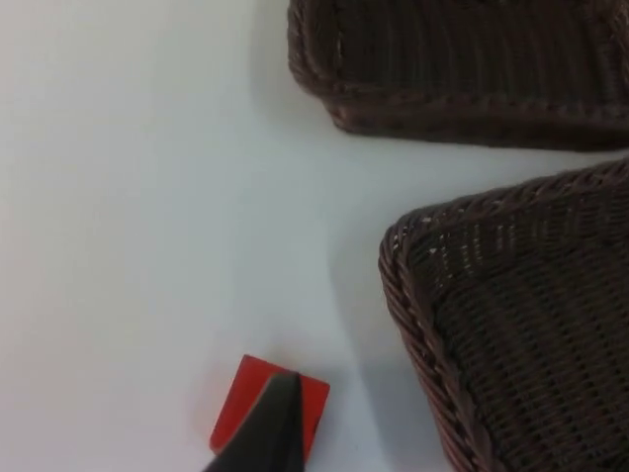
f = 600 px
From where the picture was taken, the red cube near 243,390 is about 0.309 meters away.
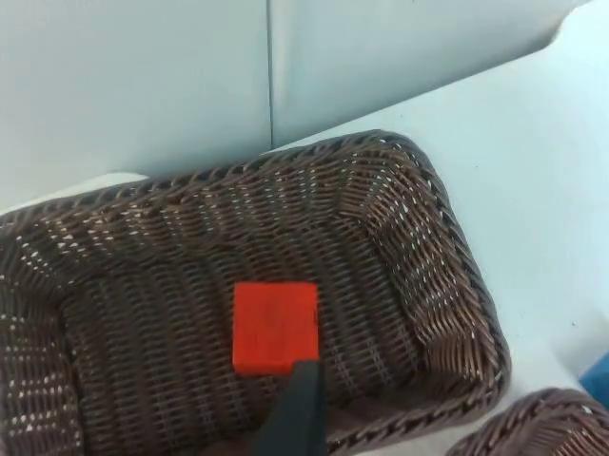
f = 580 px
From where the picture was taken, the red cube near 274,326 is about 0.338 meters away.
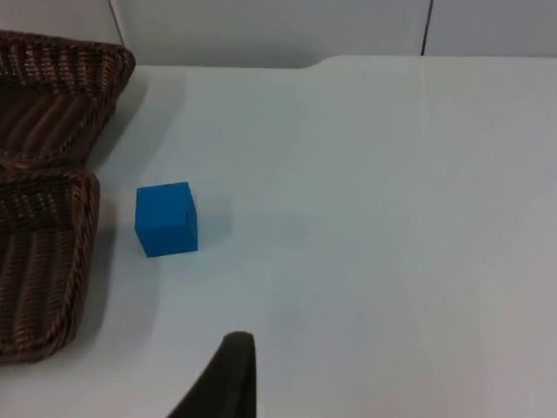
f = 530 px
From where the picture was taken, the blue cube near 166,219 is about 0.489 meters away.
